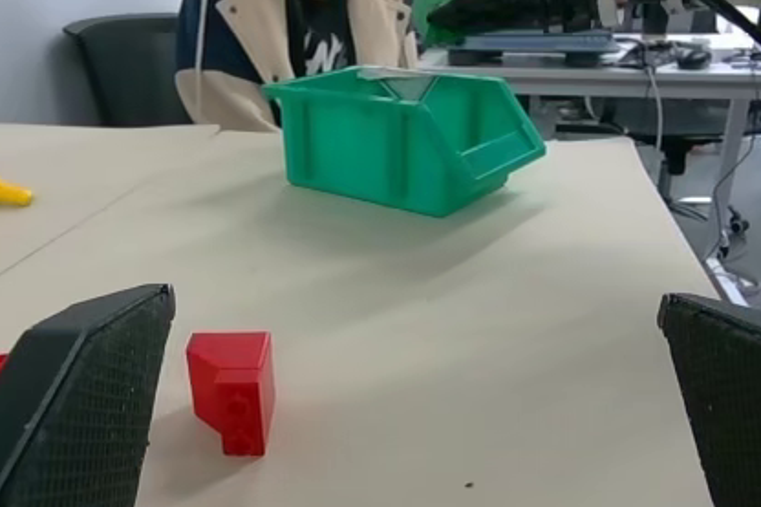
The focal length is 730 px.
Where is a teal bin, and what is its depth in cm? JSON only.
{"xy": [423, 143], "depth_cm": 48.3}
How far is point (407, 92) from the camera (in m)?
0.609
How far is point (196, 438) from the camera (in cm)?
28.1
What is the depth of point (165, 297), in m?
0.099
